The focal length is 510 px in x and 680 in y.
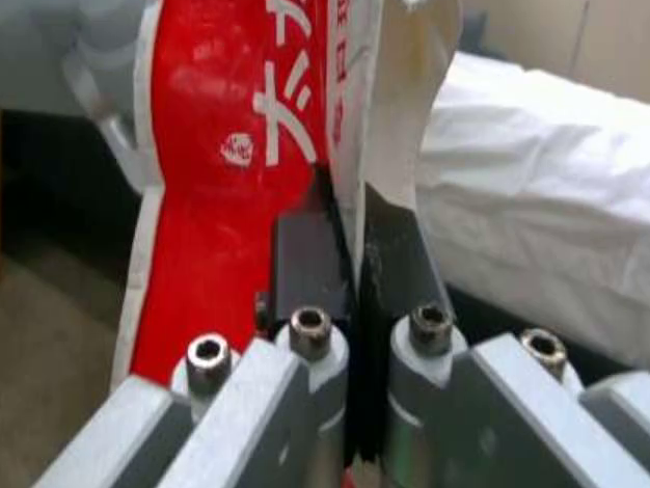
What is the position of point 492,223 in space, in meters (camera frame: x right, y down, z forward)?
(0.230, -0.023, 0.711)

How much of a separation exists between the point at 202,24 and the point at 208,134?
26mm

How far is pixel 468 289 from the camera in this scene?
2.462ft

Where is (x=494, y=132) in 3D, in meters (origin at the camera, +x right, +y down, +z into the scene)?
(0.239, -0.121, 0.724)

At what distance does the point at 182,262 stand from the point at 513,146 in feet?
2.12

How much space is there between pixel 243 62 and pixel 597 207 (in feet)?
2.07

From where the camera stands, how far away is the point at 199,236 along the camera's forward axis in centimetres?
15.2

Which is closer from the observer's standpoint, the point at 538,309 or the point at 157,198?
the point at 157,198

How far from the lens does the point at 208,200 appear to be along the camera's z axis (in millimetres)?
152

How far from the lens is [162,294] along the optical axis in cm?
15.2

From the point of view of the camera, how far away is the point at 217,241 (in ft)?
0.49

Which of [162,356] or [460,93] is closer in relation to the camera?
[162,356]

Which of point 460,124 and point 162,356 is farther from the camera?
point 460,124

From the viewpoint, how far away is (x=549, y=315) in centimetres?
71.8

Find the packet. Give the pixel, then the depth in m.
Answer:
(249, 34), 0.151 m

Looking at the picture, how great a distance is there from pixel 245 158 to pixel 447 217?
61.5cm

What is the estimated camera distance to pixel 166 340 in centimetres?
15.0

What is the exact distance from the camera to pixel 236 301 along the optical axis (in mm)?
148
